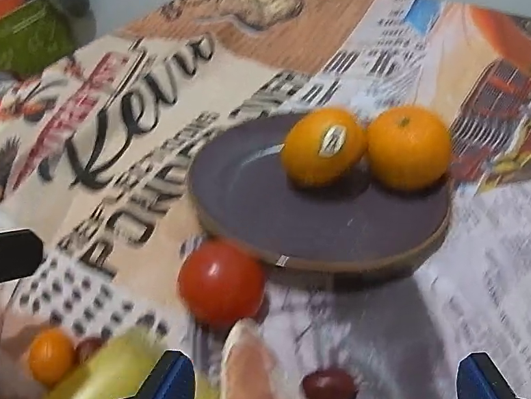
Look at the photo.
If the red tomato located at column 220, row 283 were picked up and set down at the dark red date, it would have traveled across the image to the right.
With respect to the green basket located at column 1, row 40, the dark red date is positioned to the right in the frame.
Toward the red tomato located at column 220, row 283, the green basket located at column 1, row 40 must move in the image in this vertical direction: down.
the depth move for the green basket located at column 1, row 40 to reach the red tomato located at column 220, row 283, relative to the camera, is closer
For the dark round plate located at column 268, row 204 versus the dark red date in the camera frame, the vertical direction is up.
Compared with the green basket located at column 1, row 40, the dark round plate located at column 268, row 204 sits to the right in the photo.
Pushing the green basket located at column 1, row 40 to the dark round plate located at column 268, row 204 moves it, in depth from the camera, closer
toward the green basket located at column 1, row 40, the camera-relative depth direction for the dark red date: farther
